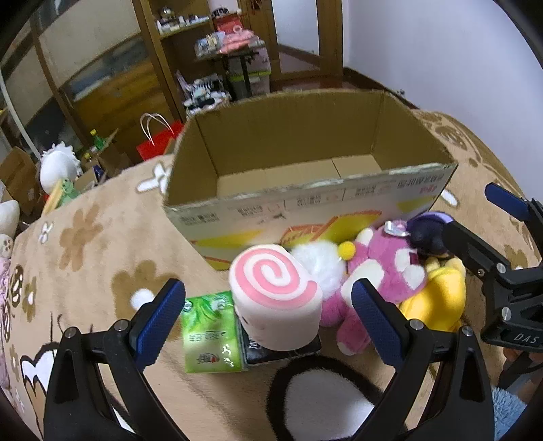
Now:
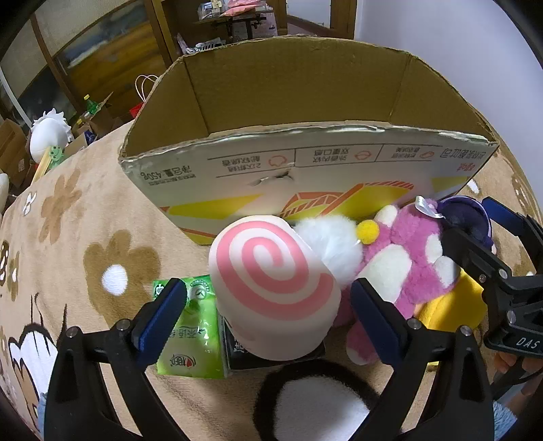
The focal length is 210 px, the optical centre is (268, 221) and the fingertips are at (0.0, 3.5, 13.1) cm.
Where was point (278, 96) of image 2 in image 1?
[277, 143]
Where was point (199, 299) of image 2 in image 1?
[221, 309]
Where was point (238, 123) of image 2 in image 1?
[243, 168]
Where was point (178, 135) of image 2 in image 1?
[198, 182]
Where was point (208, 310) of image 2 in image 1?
[228, 318]
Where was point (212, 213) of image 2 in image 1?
[230, 244]
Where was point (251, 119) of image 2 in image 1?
[253, 163]
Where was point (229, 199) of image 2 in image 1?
[241, 234]
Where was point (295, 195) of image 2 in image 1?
[288, 229]
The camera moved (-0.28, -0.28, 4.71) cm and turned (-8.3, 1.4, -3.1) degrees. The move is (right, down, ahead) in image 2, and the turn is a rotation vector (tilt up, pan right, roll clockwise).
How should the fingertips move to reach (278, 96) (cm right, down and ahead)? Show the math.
In image 1: (277, 143)
Lens distortion: too large to triangulate
Estimated depth: about 19.3 cm
Right of the camera: about 1.0 cm
Down from the camera: about -13.2 cm
Offset = (right, down, depth) - fingertips = (1.0, -13.2, 19.3) - (0.0, 3.5, 13.1) = (1.0, -16.7, 6.2) cm
Would the fingertips close on that exact spot? no
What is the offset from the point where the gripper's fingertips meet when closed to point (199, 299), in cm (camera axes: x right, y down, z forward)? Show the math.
In image 1: (221, 309)
Lens distortion: small
With the camera's turn undone = (221, 309) rotated by (8.3, -1.4, 3.1) degrees = (214, 273)
Parallax in y = 273 - 299 = -26 px
Pixels from centre = 273 - 221 = 52 px
Depth = (focal length * move down - pixels from centre * move ahead) / parallax = (210 * (-0.28) - 52 * 4.71) / (-26) = (-58.8 - 244.92) / (-26) = -303.72 / (-26) = 11.7 cm
Right of the camera: about -4.2 cm
Down from the camera: about 4.8 cm
Offset = (right, down, depth) - fingertips = (-4.2, 4.8, 11.7) - (0.0, 3.5, 13.1) = (-4.2, 1.3, -1.4) cm
Would the fingertips close on that exact spot? maybe
